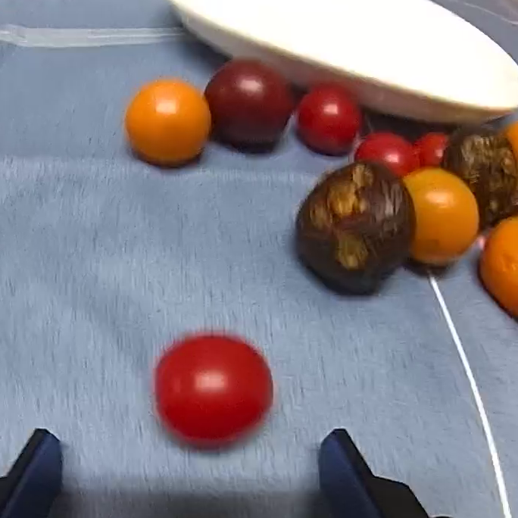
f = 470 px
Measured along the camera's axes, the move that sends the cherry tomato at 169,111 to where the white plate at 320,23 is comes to 0.105 m to the right, 0.140 m up and 0.116 m forward.
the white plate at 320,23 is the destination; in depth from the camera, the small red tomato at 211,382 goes farther
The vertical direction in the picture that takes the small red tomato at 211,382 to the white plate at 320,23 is up.
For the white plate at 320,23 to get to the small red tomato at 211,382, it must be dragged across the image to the left.
